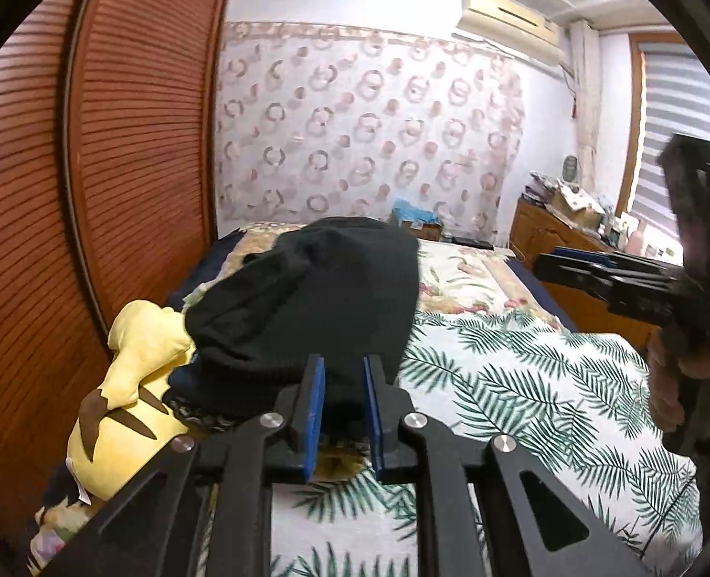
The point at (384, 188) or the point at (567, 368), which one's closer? The point at (567, 368)
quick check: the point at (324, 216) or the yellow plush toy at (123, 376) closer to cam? The yellow plush toy at (123, 376)
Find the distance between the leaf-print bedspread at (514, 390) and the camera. 0.30 metres
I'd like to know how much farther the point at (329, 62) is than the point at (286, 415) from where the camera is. 1.46 metres
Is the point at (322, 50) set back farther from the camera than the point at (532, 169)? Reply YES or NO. NO
